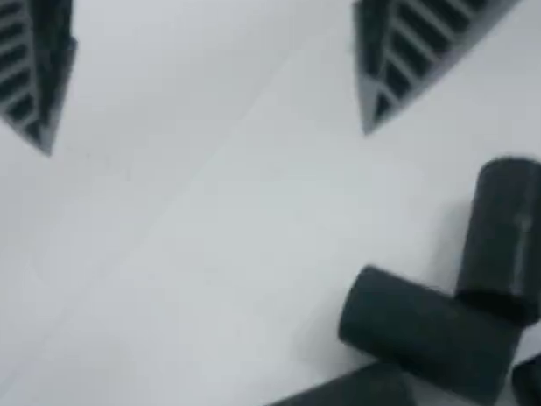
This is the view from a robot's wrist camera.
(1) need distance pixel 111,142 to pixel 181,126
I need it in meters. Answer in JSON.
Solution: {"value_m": 0.036}
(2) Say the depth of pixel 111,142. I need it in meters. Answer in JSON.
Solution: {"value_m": 0.194}
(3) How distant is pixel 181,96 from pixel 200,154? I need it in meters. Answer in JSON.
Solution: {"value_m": 0.028}
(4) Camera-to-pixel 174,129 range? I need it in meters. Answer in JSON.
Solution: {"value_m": 0.188}
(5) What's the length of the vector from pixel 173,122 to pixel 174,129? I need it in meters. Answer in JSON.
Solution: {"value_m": 0.004}
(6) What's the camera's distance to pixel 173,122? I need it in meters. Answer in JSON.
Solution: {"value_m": 0.186}
